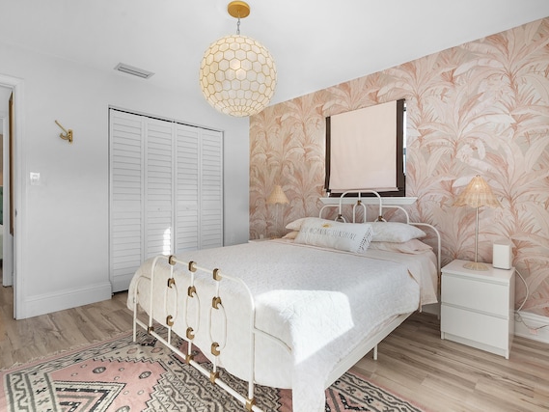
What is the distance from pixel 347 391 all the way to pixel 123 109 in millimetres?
3665

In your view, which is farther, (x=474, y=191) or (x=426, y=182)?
(x=426, y=182)

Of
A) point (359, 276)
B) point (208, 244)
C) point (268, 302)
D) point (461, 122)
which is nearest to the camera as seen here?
point (268, 302)

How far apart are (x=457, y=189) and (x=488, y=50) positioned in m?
1.25

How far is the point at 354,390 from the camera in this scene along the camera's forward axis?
1.72m

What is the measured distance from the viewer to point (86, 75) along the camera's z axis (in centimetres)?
313

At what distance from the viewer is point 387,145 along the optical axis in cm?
320

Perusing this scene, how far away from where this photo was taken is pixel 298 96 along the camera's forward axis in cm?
404

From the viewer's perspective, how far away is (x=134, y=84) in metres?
3.52

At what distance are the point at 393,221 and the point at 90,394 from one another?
117 inches

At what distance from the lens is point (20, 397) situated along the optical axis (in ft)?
5.28

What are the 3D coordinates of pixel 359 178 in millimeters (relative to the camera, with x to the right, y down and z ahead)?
(1009, -332, 3426)

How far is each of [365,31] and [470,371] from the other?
9.00 feet

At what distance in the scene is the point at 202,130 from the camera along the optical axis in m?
4.26

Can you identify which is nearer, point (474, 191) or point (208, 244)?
point (474, 191)

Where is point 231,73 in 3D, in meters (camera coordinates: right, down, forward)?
(-0.26, -0.81, 1.75)

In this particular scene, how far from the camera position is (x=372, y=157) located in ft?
10.9

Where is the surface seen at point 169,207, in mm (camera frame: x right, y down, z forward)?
(-1433, 27, 3904)

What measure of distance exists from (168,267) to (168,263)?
61 mm

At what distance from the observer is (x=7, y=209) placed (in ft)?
12.5

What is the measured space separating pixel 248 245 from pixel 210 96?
1.59 m

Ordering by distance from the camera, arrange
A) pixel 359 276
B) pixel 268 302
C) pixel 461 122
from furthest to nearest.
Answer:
1. pixel 461 122
2. pixel 359 276
3. pixel 268 302
